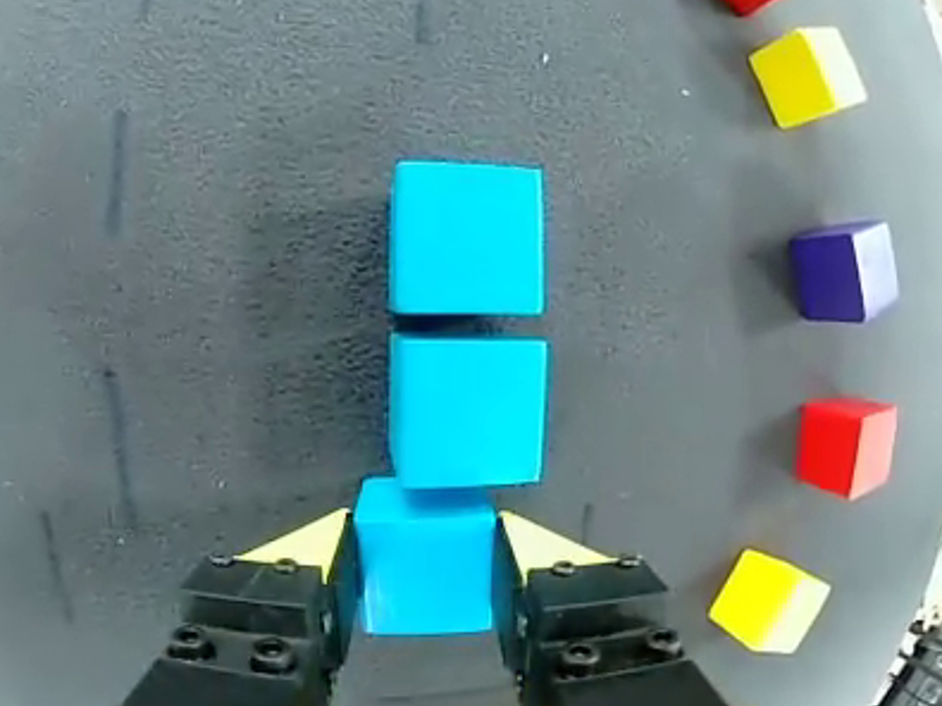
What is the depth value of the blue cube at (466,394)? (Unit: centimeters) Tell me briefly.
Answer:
Maybe 9.8 centimeters.
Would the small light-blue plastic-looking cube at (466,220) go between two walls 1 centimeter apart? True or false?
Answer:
False.
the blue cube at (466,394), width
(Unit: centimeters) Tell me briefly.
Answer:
Probably around 3.1 centimeters.
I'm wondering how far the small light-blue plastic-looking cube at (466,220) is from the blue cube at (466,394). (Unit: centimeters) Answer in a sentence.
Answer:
I get 3.4 centimeters.
